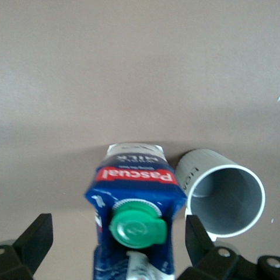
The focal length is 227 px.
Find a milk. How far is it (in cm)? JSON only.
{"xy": [134, 186], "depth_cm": 15.1}
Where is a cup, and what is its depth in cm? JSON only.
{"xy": [224, 198], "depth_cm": 30.4}
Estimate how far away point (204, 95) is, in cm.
31.1
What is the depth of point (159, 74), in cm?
30.6
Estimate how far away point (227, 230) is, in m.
0.251
